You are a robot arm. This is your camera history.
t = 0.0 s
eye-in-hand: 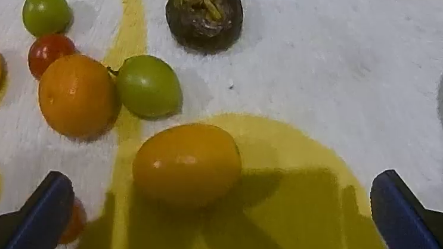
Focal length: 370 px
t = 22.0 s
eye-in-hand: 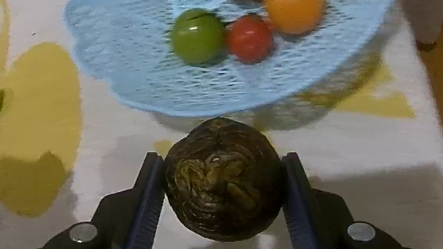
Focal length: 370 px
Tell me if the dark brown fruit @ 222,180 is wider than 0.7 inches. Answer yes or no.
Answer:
Yes.
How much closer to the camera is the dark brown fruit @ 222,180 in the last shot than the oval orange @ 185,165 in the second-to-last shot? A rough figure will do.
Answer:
1 inch.
